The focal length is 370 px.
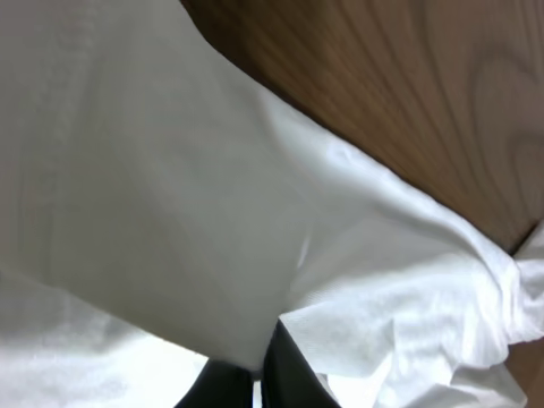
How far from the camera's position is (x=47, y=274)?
107 millimetres

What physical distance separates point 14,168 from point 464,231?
0.280m

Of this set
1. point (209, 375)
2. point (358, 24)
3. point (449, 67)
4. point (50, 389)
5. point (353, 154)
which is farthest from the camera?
point (449, 67)

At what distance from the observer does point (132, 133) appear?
0.108 metres

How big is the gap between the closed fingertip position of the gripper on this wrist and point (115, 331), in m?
0.056

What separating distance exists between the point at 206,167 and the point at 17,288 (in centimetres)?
6.8

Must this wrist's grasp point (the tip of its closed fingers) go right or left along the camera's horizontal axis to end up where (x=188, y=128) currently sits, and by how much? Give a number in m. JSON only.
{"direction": "left", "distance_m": 0.022}

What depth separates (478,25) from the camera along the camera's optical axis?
8.06 inches

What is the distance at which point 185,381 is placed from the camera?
151 millimetres

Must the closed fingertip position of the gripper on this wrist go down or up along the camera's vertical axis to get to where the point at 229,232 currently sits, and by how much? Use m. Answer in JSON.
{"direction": "up", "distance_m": 0.023}

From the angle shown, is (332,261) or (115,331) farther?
(332,261)

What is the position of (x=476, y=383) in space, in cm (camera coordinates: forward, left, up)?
(38.6, -21.2, -18.6)

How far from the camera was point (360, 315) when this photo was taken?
8.89 inches

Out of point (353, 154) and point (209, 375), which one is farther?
point (353, 154)

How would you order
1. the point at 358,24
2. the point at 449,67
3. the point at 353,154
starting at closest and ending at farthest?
1. the point at 358,24
2. the point at 353,154
3. the point at 449,67

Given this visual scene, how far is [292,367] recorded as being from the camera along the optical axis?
0.066m

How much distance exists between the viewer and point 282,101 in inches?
5.46

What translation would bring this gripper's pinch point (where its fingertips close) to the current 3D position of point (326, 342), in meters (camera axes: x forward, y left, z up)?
(0.120, -0.037, -0.047)

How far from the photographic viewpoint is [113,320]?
12.2 cm

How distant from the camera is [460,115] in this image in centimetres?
22.7

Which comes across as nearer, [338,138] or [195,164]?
[195,164]

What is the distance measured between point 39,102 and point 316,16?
9.8cm

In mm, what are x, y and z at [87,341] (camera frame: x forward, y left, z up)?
(115, 59, -44)

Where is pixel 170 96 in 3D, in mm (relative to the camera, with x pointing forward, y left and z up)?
(112, 31, 33)

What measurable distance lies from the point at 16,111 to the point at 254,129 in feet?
0.244

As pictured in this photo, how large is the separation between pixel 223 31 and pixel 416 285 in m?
0.203

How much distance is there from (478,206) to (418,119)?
13.5 centimetres
